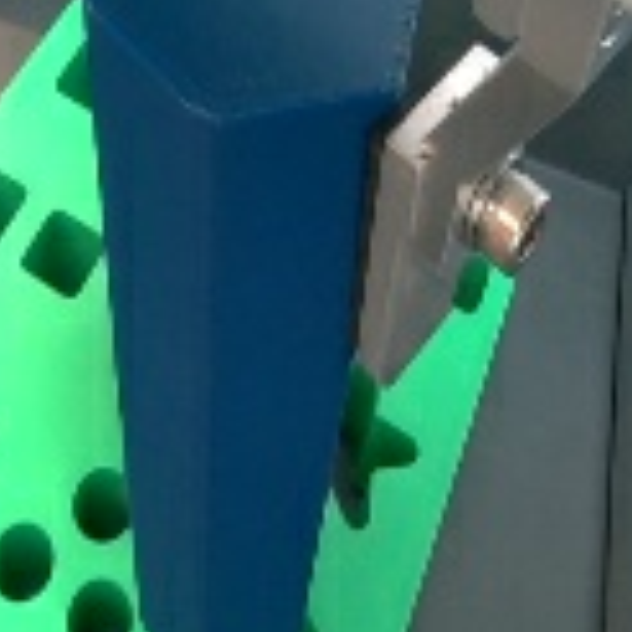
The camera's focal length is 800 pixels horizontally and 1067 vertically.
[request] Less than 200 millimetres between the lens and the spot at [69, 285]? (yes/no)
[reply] no
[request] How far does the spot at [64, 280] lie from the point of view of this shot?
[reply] 355 millimetres
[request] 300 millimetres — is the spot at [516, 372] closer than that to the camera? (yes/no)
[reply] no
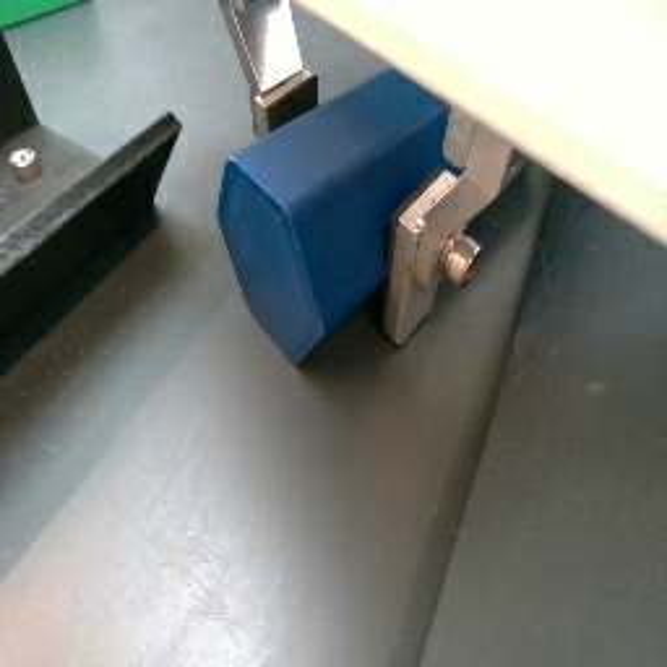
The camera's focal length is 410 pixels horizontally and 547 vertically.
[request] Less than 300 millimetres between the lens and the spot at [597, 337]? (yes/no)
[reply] yes
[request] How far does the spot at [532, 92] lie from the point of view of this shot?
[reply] 64 millimetres
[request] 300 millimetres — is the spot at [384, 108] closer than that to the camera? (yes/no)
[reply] yes
